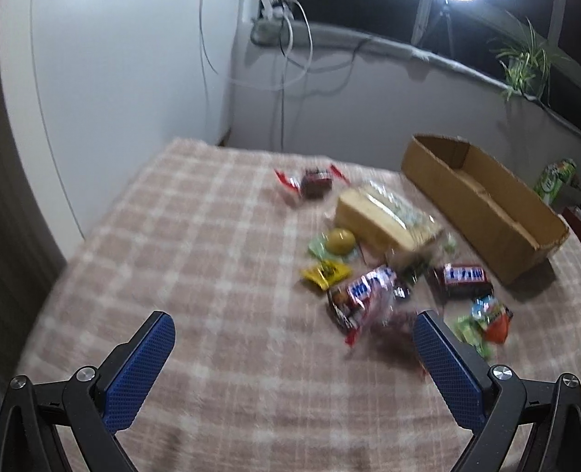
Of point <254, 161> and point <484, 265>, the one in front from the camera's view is point <484, 265>.
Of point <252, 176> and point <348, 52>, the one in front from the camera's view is point <252, 176>.
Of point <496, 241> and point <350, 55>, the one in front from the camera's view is point <496, 241>.
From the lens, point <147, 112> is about 330 millimetres away.
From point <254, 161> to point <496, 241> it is 325 millimetres.
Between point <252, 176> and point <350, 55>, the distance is 507 millimetres.
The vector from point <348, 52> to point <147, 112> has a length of 530 millimetres.
